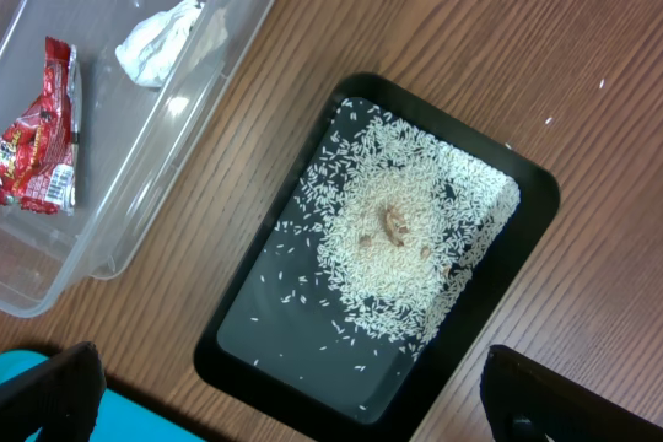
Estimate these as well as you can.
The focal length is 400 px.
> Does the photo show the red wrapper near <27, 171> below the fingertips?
no
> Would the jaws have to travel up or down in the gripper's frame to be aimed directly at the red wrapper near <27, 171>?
down
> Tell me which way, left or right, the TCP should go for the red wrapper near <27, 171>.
left
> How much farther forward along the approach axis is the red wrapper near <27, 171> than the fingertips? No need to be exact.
218 mm
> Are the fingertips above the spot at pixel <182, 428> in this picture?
yes
